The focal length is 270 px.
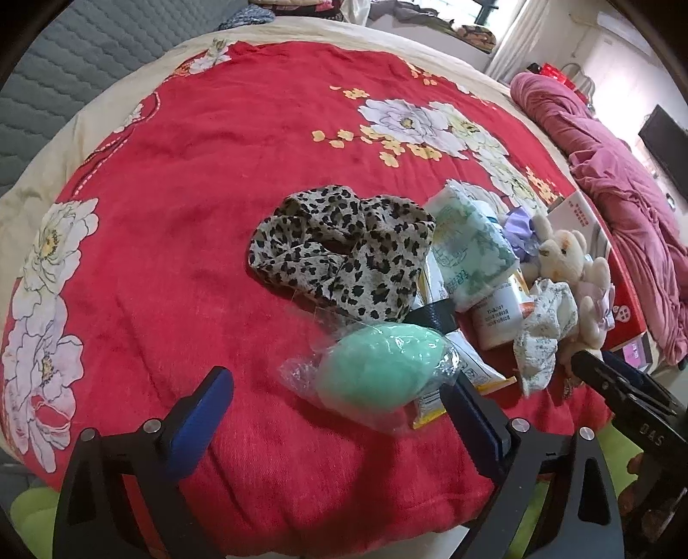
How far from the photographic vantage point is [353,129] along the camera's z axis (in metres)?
0.255

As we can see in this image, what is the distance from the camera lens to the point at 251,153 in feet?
0.651

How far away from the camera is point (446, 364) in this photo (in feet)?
0.338

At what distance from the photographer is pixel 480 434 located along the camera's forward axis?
0.228 feet

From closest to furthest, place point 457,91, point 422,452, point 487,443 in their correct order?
1. point 487,443
2. point 422,452
3. point 457,91

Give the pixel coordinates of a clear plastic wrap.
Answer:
(379, 366)

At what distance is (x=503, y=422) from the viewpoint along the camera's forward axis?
0.219 feet

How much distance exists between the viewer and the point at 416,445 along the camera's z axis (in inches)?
4.96

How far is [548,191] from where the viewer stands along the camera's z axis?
1.146ft

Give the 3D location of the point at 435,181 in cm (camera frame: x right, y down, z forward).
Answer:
(9.8, -11.5, 24.1)

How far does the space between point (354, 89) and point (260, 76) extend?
14.8cm

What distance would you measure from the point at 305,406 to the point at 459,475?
0.103 m

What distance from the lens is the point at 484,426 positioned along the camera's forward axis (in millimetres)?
69

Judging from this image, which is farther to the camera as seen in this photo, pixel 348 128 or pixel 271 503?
pixel 348 128

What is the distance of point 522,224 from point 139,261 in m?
0.295

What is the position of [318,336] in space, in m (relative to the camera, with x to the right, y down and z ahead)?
(-0.011, 0.023, 0.141)

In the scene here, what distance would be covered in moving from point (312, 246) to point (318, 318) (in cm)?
3.9

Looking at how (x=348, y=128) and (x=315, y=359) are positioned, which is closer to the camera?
(x=315, y=359)
